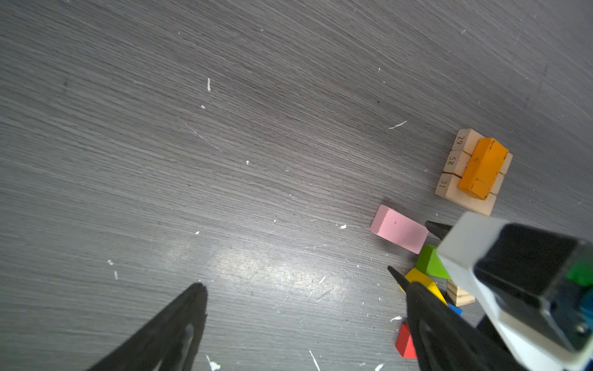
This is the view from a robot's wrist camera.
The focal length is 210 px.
Prompt: The plain cube at [392, 226] — real length? No need to be exact. Say it as you would aloud.
Response: Six centimetres

Prompt: Planning a pinch grasp on the plain cube at [392, 226]: how wide is it? No need to be exact. Say it as you would aloud.
Response: Three centimetres

Prompt: Tell me the width of the orange block at [489, 156] in the real world. No need to be exact. Say it as you would aloud.
Response: Three centimetres

Prompt: Measure how far the green block at [429, 264] and the orange block at [489, 156] are from each other. No need to be exact. Say it as you would aloud.
Response: Thirteen centimetres

